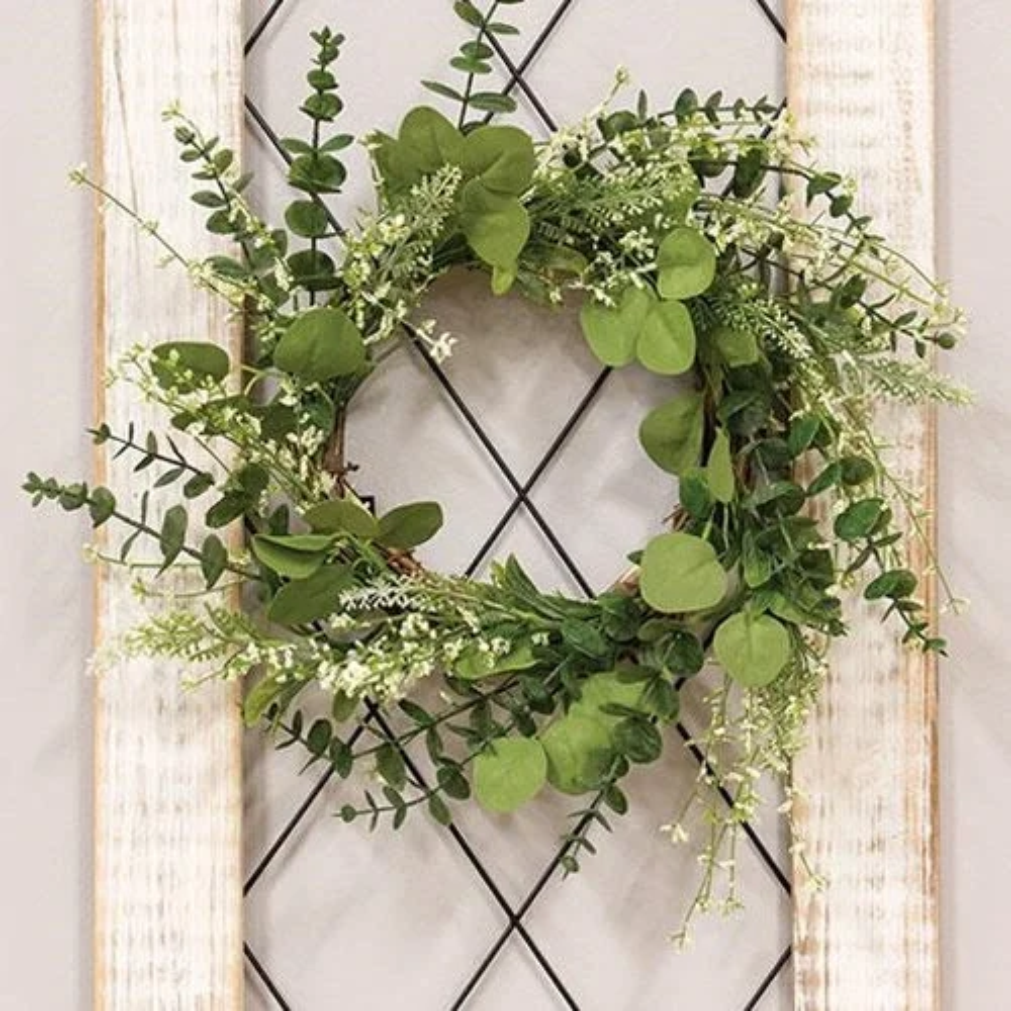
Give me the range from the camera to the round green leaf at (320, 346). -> 131 cm.
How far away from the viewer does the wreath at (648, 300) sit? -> 133 cm.
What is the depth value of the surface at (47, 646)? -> 140 cm.
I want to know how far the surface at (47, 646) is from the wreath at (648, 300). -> 34 cm.
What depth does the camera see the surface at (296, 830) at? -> 139 cm.
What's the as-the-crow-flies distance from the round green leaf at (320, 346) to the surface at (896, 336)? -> 28 cm.
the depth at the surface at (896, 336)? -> 138 cm.
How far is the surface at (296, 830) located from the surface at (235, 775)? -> 5 cm.
